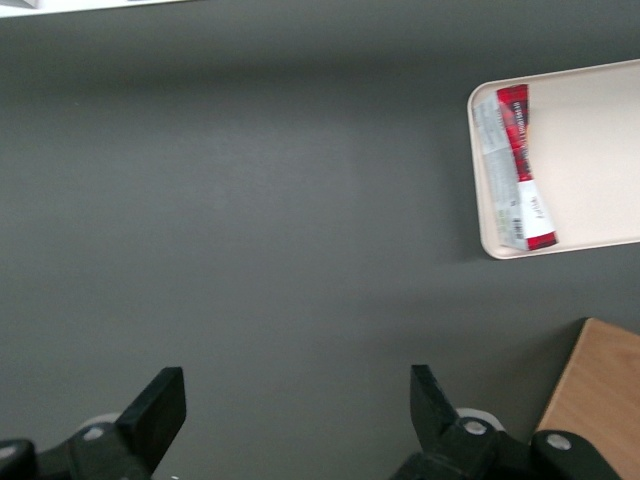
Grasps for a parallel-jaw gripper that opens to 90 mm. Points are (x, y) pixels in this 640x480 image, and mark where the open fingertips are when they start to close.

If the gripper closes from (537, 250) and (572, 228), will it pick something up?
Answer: No

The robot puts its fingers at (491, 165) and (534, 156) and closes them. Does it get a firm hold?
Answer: Yes

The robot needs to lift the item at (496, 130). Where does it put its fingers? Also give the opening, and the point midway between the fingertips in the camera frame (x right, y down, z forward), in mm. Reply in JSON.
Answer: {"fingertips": [[492, 186], [536, 158]], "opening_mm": 67, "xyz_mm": [256, -97, 518]}

